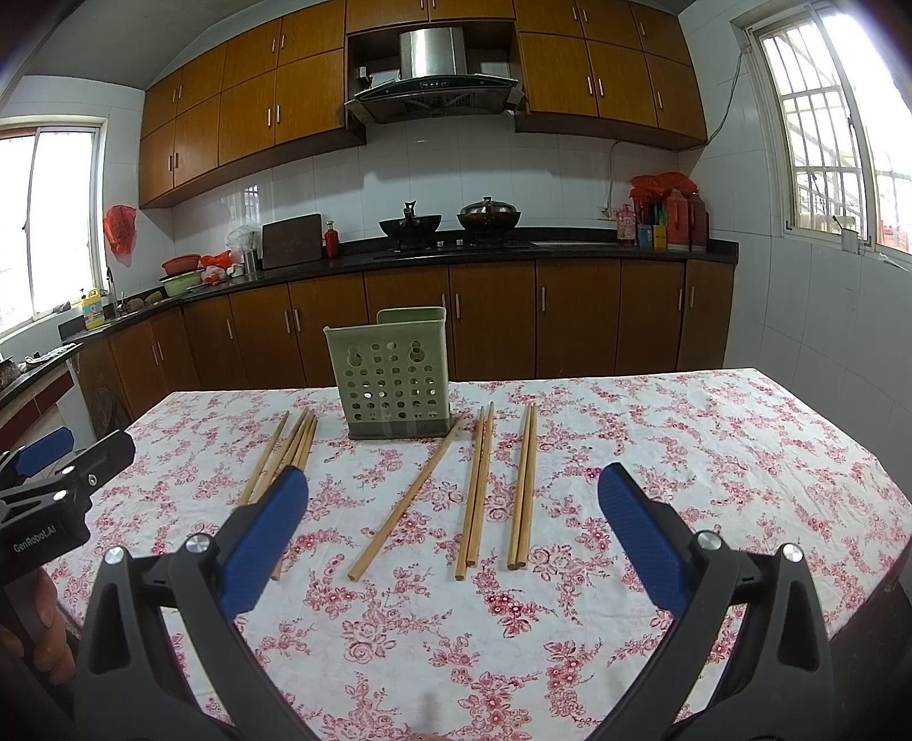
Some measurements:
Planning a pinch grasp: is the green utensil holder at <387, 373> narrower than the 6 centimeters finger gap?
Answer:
no
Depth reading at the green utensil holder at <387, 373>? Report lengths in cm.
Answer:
Close to 39 centimeters.
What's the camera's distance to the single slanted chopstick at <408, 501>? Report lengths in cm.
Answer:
31 centimeters.
